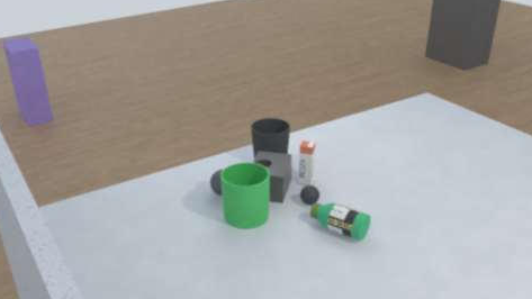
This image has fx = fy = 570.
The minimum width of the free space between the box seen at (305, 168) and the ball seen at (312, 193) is 4.8 cm.
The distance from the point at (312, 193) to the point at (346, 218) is 11.8 cm.
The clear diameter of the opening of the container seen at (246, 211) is 8.7 cm.
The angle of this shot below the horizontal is 28°.
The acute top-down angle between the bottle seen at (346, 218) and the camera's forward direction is 57°.
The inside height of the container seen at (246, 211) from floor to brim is 9.3 cm.
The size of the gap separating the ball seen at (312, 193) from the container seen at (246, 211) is 7.1 cm.
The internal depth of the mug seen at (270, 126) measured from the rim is 8.6 cm.
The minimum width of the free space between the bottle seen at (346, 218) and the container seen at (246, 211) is 8.1 cm.
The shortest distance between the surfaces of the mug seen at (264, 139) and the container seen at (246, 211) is 13.7 cm.
